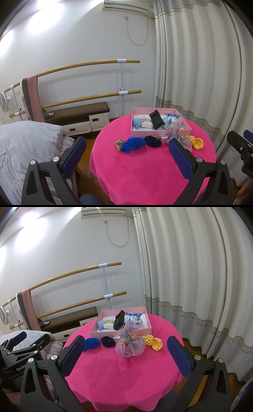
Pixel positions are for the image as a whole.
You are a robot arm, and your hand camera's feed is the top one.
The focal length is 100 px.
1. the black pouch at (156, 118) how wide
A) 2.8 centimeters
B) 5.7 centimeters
B
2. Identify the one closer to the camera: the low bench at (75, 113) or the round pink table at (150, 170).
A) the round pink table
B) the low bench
A
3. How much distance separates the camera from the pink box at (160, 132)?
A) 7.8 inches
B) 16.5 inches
B
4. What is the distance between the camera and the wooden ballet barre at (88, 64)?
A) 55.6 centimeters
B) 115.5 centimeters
B
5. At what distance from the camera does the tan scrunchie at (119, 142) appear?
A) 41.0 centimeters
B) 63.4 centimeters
A
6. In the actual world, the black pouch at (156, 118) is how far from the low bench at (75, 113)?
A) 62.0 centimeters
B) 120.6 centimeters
B
